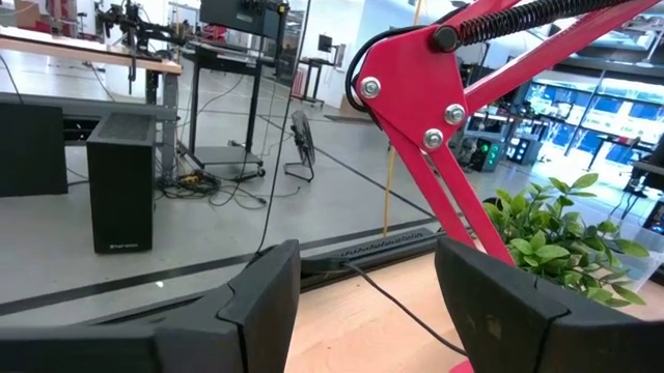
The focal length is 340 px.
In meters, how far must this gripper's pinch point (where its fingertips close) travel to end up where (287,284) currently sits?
0.032

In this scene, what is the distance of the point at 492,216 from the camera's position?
389 mm

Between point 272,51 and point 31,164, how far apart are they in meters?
1.652

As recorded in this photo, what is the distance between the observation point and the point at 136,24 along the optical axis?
7.200ft

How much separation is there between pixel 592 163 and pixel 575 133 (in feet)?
1.463

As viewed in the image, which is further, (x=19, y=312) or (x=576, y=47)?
(x=19, y=312)

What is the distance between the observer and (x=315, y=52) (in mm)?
5114

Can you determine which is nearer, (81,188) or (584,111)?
(81,188)

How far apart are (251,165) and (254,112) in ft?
1.558

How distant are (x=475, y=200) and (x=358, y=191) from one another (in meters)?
2.901

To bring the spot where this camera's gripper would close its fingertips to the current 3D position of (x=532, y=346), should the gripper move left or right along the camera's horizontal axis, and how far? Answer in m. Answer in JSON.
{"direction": "right", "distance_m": 0.026}

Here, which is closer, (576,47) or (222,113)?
(576,47)

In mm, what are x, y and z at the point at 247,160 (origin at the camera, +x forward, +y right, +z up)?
(2895, -752, 258)

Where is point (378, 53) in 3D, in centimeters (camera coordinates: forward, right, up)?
(14.0, 1.8, 5.7)

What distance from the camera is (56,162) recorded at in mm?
1827

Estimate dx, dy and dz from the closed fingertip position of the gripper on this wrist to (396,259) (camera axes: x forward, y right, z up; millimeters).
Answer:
(336, 72, -73)

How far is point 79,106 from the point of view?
1859mm

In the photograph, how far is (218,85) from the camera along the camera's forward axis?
12.060 feet

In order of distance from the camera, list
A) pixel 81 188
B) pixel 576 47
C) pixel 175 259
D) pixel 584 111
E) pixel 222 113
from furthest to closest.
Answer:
pixel 584 111 → pixel 222 113 → pixel 81 188 → pixel 175 259 → pixel 576 47

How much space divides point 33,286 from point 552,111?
5438mm

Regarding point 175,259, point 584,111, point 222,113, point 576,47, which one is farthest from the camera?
point 584,111

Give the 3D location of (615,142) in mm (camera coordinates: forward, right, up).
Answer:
(4132, 3495, 593)

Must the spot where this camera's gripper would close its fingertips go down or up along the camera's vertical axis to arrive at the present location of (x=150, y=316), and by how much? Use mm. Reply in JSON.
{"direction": "down", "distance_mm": 80}

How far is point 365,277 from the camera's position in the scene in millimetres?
374

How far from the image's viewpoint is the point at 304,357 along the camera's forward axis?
0.892 ft

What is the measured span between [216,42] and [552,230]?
258.4 centimetres

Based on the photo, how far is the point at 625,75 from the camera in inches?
160.38
